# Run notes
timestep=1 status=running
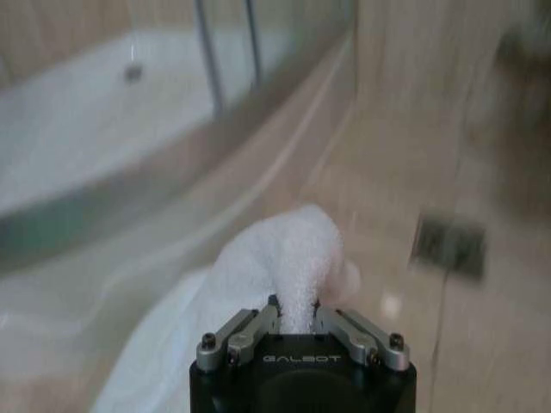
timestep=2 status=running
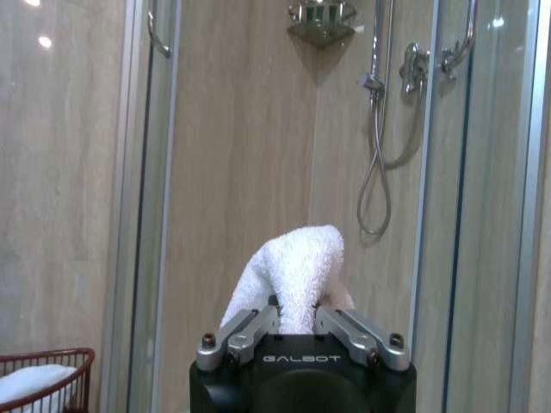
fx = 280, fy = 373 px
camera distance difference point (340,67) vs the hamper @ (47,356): 18.0 inches
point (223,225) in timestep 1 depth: 18.7 inches
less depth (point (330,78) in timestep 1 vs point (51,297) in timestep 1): point (51,297) in timestep 1
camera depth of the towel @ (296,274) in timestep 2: 8.3 inches
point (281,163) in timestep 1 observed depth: 22.0 inches
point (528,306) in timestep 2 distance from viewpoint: 27.2 inches
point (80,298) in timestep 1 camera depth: 16.1 inches
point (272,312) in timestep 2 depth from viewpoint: 7.1 inches
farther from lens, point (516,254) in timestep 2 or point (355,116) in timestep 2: point (355,116) in timestep 2
